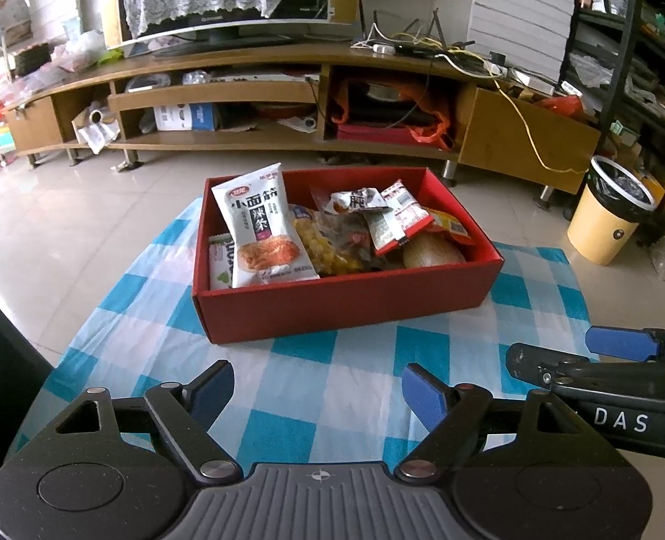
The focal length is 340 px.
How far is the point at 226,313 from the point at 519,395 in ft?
0.906

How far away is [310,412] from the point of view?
10.05 inches

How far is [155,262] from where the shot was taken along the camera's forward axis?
1.185 feet

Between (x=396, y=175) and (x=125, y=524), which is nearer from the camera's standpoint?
(x=125, y=524)

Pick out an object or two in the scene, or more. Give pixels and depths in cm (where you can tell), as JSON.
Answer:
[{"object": "long wooden TV stand", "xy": [276, 106]}, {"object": "yellow packet", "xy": [326, 249], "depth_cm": 30.6}, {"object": "yellow waste bin", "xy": [610, 211]}, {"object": "red box", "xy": [344, 308], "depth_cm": 28.8}, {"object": "tall white packet", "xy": [260, 233], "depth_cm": 28.2}]

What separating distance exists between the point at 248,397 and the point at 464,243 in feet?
0.837

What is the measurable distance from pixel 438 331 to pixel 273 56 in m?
0.802

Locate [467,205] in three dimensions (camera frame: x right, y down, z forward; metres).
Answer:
(0.415, -0.202, 0.975)

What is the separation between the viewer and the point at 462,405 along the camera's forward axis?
0.086 meters

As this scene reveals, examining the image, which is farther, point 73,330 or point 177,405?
point 73,330

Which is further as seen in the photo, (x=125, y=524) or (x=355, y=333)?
(x=355, y=333)

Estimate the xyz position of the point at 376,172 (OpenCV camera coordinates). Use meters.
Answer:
(0.054, -0.121, 0.405)

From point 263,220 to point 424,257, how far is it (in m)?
0.154

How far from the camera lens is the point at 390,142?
0.922 meters

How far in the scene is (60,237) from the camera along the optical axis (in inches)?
31.59

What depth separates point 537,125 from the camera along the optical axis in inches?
29.33

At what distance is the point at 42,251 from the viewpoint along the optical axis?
76.0 cm

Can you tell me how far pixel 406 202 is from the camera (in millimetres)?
330
